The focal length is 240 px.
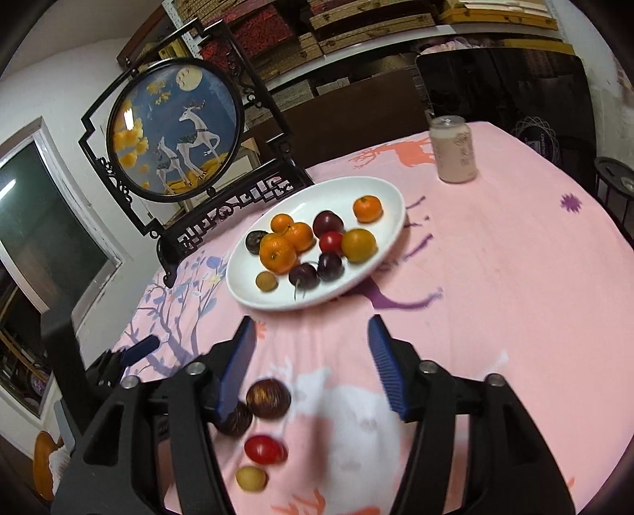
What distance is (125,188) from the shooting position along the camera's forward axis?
0.409 metres

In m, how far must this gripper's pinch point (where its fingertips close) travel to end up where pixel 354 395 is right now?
0.089

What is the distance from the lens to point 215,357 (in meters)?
0.083

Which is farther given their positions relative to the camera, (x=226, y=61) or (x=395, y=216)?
(x=226, y=61)

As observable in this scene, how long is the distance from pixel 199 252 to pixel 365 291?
0.415 m

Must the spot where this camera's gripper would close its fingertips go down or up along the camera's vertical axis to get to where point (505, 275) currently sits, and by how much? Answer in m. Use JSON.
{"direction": "up", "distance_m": 0.021}

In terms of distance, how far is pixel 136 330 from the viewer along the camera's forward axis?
0.414 m

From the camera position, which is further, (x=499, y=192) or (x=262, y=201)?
(x=262, y=201)

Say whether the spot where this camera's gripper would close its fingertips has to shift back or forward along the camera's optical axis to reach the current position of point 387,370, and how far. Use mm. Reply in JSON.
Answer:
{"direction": "back", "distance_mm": 42}

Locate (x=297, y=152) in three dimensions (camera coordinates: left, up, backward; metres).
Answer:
(0.082, 0.533, -1.138)

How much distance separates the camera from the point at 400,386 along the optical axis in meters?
0.072

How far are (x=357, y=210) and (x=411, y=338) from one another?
0.591 ft

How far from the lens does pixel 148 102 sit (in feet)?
1.066

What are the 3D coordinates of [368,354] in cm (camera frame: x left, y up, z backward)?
(-4.6, -8.2, -19.3)

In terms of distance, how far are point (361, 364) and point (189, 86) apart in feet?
1.741

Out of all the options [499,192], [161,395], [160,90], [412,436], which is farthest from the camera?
[160,90]

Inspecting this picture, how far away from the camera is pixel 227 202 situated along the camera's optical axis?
0.495 meters

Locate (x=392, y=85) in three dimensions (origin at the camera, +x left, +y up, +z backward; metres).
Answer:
(-0.339, 0.743, -0.813)

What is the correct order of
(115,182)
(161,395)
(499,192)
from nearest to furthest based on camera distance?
(161,395) < (499,192) < (115,182)

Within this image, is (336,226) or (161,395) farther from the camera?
(336,226)

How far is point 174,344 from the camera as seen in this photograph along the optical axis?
31.6cm

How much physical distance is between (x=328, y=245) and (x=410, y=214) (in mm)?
121

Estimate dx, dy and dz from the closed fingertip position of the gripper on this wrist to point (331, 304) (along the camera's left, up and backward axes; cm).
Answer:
(-1.7, -1.2, -12.3)

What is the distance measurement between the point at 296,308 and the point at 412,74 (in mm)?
1074

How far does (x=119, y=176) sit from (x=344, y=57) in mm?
989

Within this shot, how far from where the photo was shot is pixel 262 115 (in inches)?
43.03

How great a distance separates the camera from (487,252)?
0.201m
